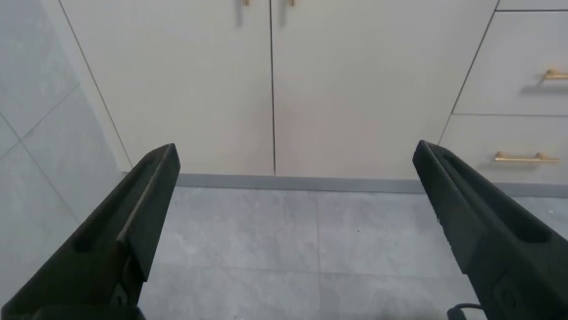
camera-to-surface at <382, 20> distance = 62.3 cm
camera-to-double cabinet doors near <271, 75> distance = 71.2 cm
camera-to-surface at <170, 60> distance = 69.2 cm
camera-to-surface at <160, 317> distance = 72.4 cm
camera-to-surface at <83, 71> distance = 71.3 cm
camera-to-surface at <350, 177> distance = 92.7 cm
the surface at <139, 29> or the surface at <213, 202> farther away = the surface at <213, 202>
